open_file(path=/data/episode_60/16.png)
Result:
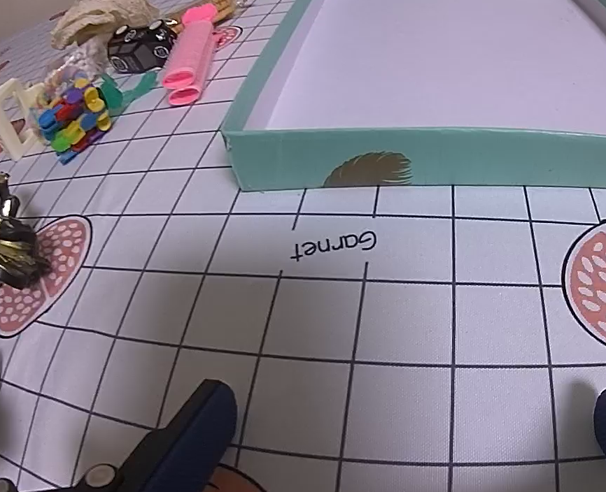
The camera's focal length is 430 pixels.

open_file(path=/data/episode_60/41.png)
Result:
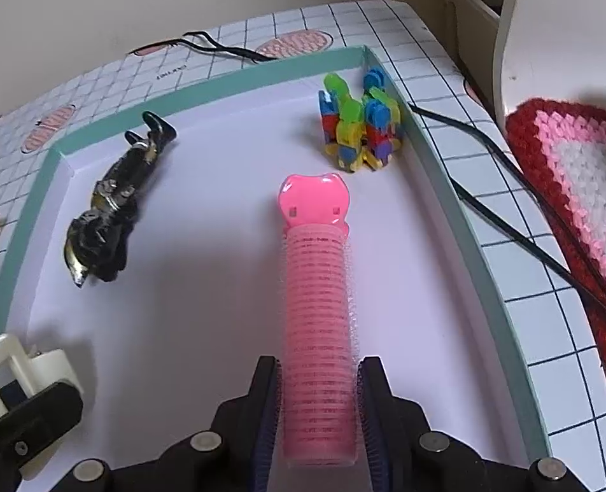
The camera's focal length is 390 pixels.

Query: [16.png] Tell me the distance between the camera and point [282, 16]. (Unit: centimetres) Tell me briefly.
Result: Approximately 31.7 cm.
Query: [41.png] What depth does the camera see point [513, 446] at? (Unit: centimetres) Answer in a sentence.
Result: I'd estimate 10.3 cm.
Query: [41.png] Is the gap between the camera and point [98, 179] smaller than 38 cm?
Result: Yep.
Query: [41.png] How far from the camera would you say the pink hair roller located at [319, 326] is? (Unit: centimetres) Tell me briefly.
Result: Close to 11.9 cm.
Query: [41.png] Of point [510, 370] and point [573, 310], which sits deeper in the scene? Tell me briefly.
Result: point [573, 310]
